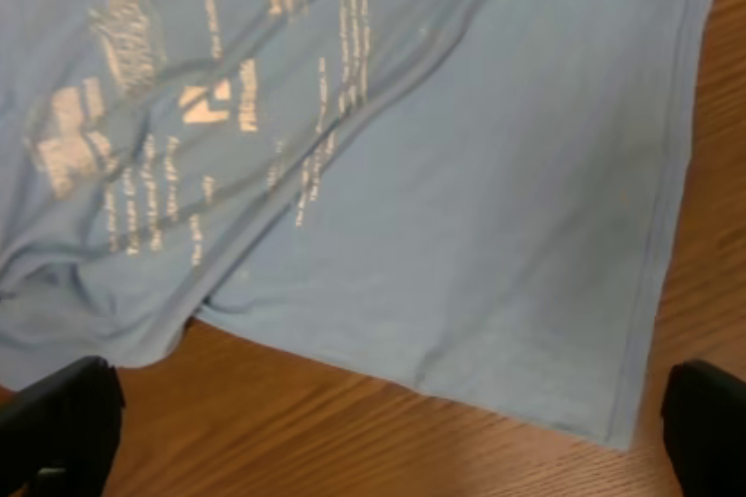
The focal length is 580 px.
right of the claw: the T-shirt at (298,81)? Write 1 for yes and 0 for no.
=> 0
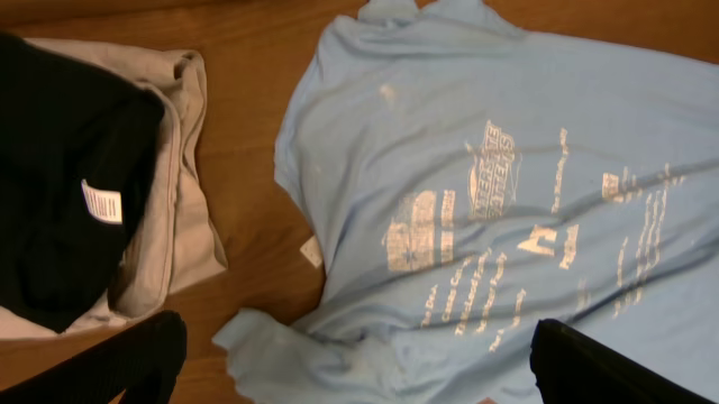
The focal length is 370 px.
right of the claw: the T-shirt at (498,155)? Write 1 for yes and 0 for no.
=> 1
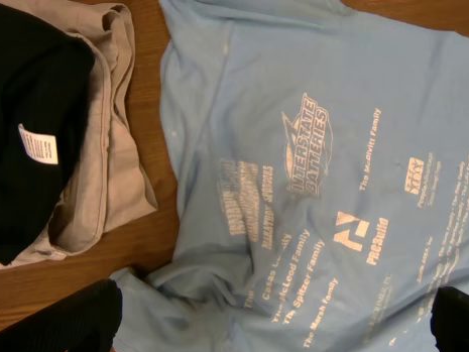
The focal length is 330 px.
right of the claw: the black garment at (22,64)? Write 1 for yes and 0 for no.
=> 0
